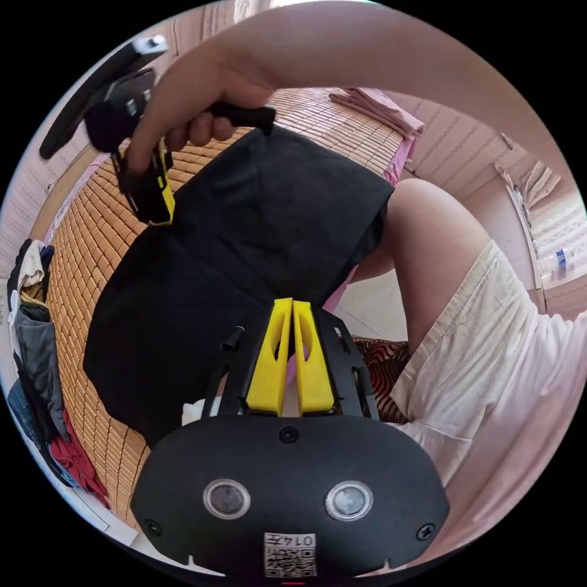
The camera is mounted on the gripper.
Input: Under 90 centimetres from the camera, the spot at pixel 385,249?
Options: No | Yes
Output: Yes
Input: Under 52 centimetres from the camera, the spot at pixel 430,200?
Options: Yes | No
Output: Yes
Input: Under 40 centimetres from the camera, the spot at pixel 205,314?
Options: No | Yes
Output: Yes
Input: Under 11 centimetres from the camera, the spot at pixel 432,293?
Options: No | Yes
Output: No
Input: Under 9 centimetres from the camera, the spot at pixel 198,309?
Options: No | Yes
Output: No
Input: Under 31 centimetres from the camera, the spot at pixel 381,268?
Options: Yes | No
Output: No
